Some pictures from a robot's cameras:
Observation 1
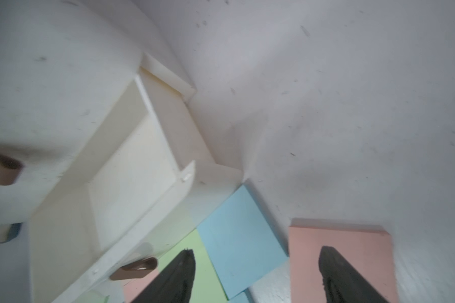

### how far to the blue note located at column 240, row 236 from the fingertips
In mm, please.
about 71 millimetres

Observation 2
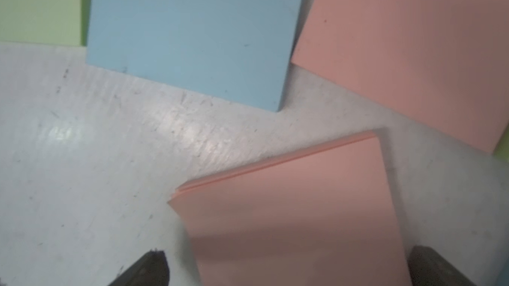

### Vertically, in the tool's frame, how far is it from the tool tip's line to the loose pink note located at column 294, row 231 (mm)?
up by 10 millimetres

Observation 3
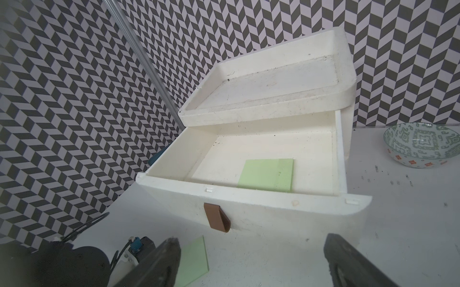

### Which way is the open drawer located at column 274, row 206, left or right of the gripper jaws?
right

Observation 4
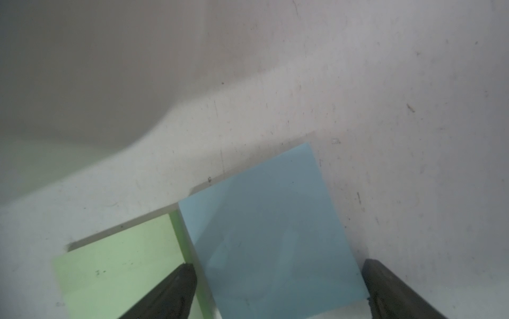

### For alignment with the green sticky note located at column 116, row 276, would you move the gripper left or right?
left

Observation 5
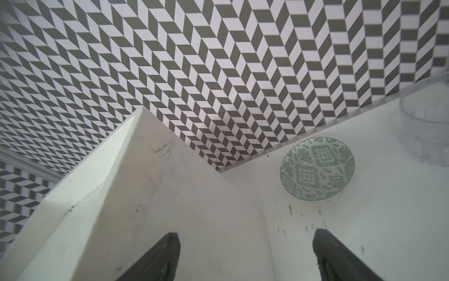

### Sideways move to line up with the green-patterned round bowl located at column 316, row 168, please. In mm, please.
right by 157 millimetres

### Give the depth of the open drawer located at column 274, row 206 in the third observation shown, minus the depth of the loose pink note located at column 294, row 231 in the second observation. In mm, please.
38 millimetres

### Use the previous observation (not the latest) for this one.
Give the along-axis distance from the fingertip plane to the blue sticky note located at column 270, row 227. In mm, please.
about 6 millimetres

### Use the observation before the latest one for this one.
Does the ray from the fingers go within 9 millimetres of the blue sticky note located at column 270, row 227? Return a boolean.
false

